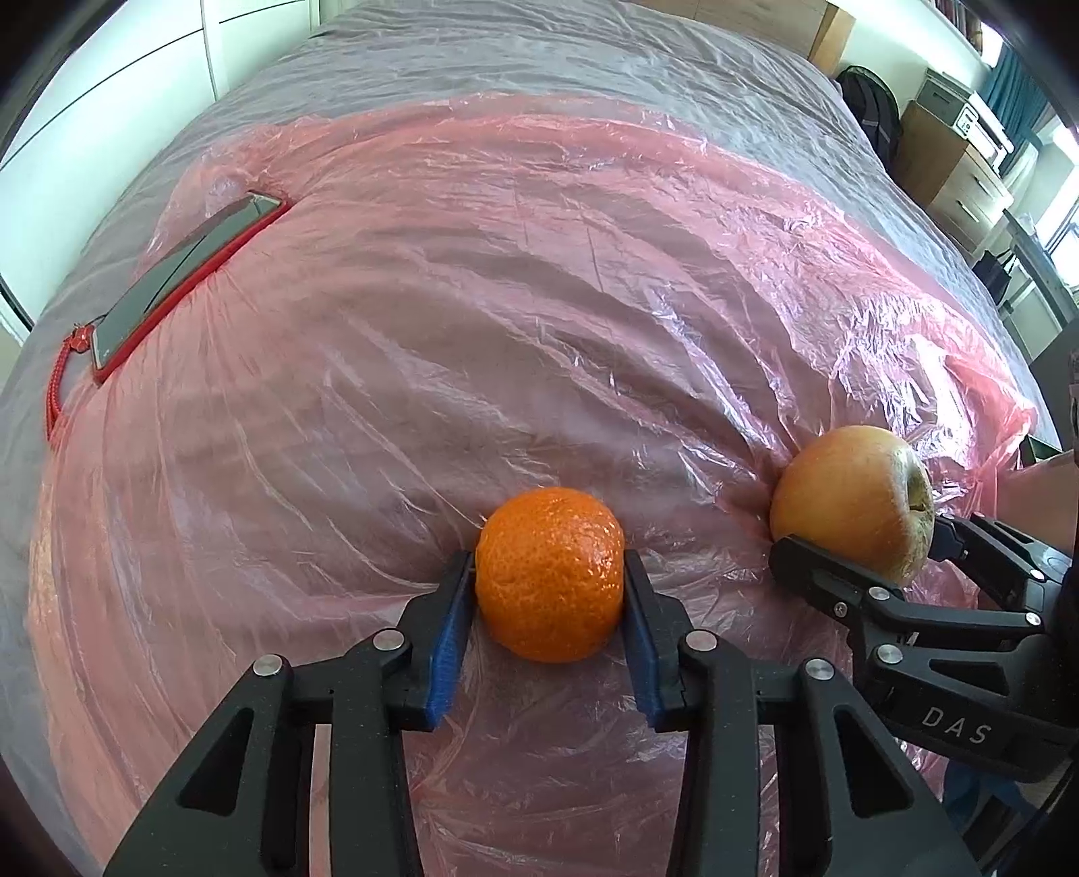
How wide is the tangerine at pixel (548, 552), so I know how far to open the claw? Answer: About 0.035 meters across.
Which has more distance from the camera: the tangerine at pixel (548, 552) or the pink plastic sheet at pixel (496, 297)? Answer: The pink plastic sheet.
